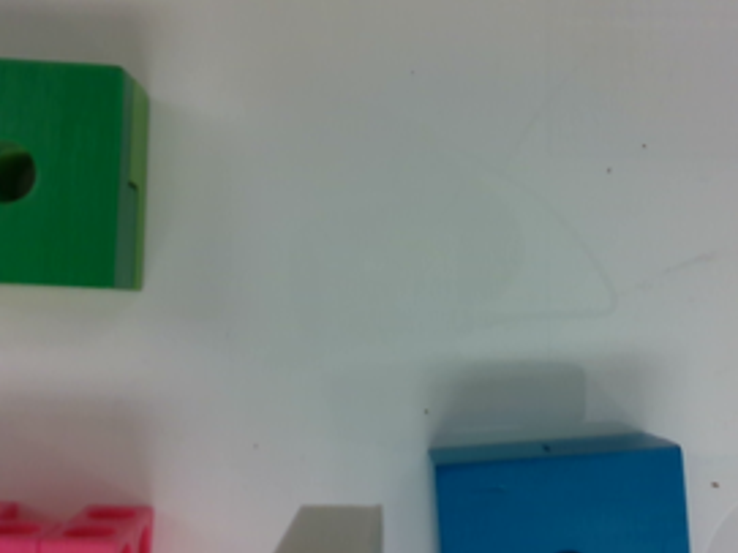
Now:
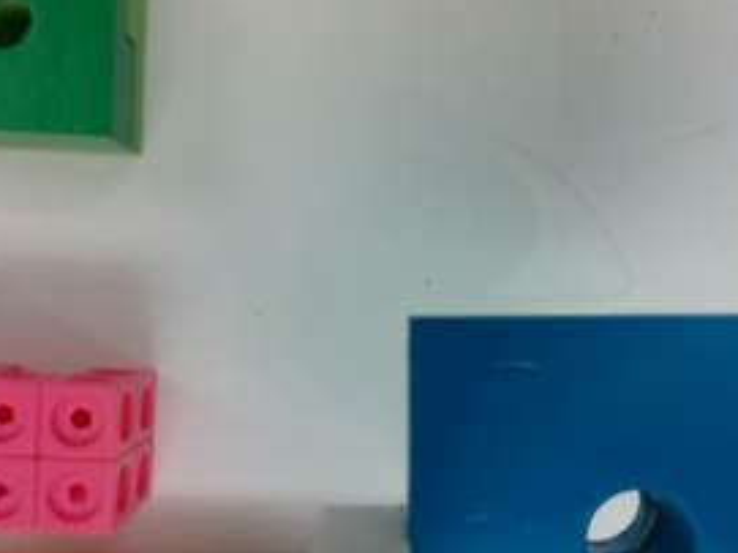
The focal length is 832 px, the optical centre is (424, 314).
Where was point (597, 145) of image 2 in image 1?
[595, 280]
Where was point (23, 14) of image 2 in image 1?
[25, 161]
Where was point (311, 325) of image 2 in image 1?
[310, 459]
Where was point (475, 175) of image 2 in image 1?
[474, 310]
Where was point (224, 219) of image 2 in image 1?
[224, 354]
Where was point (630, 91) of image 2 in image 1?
[627, 227]
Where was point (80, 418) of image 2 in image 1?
out of view
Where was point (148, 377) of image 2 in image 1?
[145, 516]
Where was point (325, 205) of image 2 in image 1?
[325, 340]
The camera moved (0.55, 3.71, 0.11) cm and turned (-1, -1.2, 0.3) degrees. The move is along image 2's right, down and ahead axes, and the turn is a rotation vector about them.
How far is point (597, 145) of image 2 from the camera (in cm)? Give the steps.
In image 1: (595, 280)
Lens distortion: small
With the camera's turn undone = (595, 280) rotated by (1, 1.2, -0.3) degrees = (613, 264)
Disparity in y = 264 − 145 = 119 px
Pixels from centre = 264 − 314 = -50 px
Depth = (focal length × move down − pixels from centre × move ahead) / disparity = (832 × 3.71 − (-50) × 0.11) / 119 = (3086.72 − (-5.5)) / 119 = 3092.22 / 119 = 26.0 cm
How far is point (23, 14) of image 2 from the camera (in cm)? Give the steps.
In image 1: (25, 161)
Lens distortion: small
With the camera's turn undone = (25, 161) rotated by (1, 1.2, -0.3) degrees = (44, 150)
Disparity in y = 150 − 14 = 136 px
Pixels from centre = 150 − 314 = -164 px
Depth = (focal length × move down − pixels from centre × move ahead) / disparity = (832 × 3.71 − (-164) × 0.11) / 136 = (3086.72 − (-18.04)) / 136 = 3104.76 / 136 = 22.8 cm
